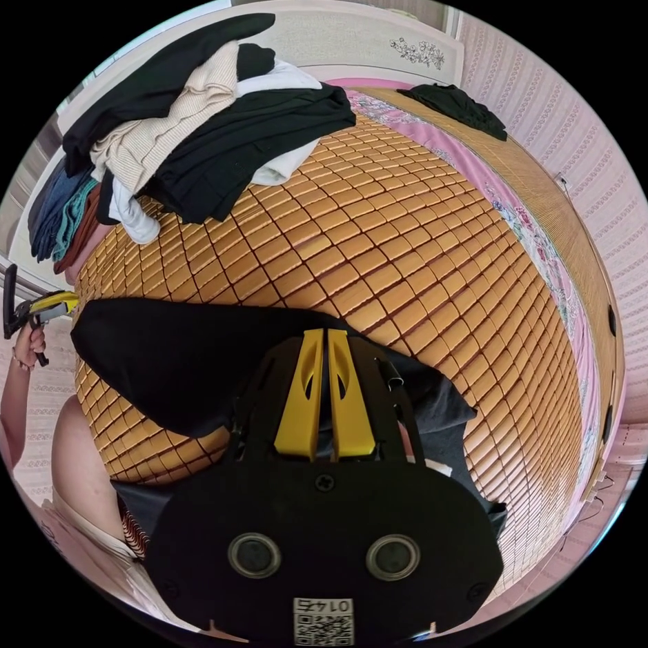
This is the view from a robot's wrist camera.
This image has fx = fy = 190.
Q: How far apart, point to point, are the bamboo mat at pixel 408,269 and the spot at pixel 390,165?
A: ~181mm.
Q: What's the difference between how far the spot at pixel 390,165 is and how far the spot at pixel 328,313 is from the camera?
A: ~50mm.
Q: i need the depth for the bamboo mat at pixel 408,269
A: ~175mm.
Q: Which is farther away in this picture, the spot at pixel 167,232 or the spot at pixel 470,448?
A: The spot at pixel 167,232.
